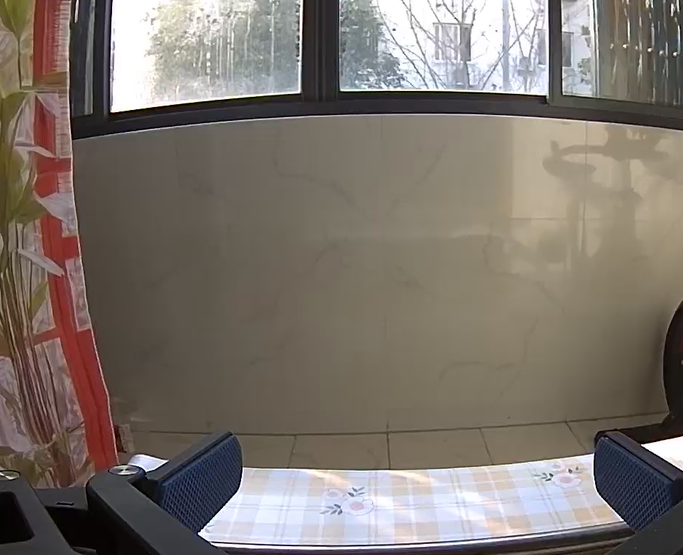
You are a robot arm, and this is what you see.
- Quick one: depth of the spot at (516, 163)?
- 152 centimetres
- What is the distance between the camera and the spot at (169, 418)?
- 176 centimetres
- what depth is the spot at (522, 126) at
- 150 centimetres
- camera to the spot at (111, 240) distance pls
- 164 centimetres
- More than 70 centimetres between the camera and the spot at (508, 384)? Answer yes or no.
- yes
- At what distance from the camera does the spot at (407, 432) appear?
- 172 centimetres
